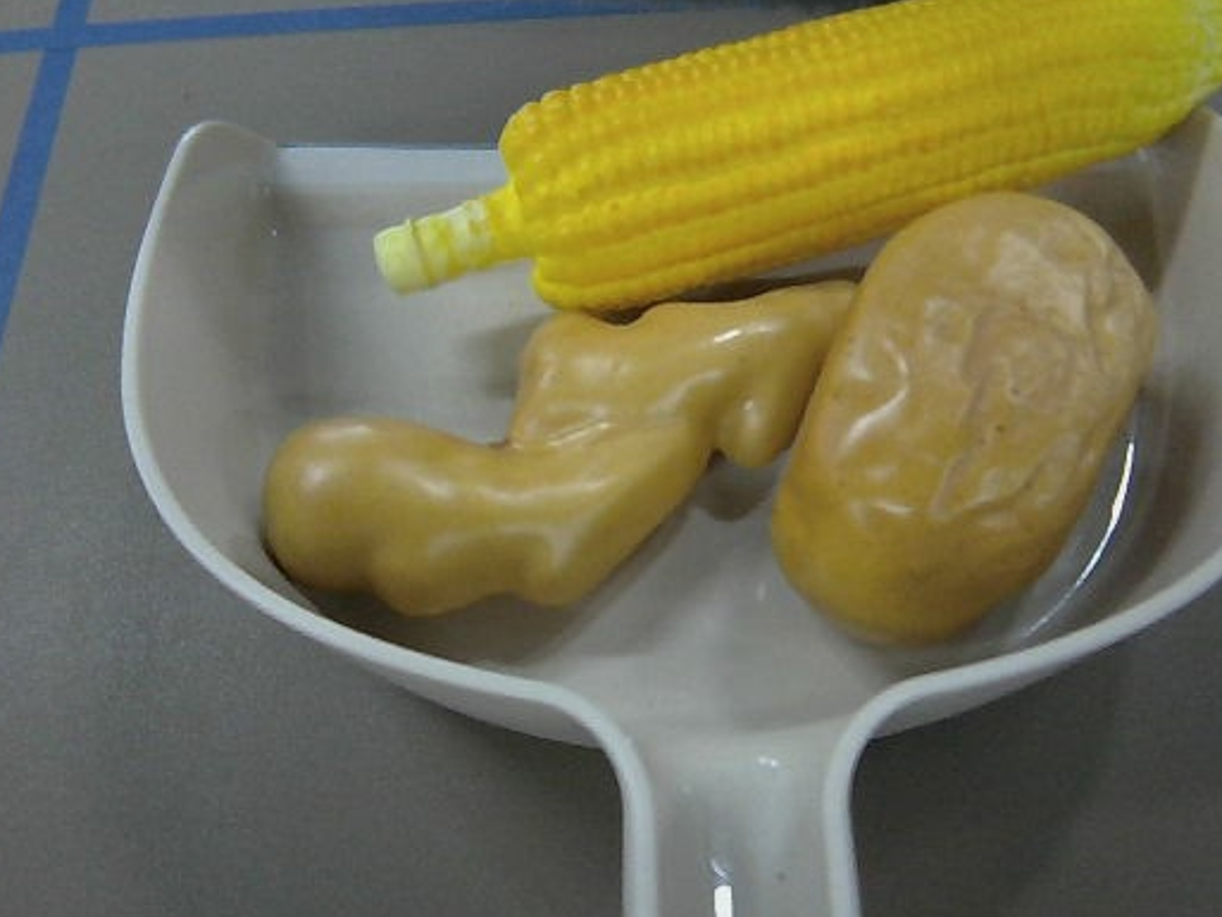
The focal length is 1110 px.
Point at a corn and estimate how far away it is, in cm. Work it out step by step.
Pixel: (730, 160)
Edges: (806, 22), (867, 238)
Span in the image = sqrt((867 - 806)**2 + (238 - 22)**2) = 224 px
Physical span ~ 4.6 cm
Distance from the camera = focal length * physical span / span in the image = 1110 * 4.6 / 224 = 22.8 cm
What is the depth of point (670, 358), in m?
0.21
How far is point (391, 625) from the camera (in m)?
0.22
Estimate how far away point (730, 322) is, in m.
0.21
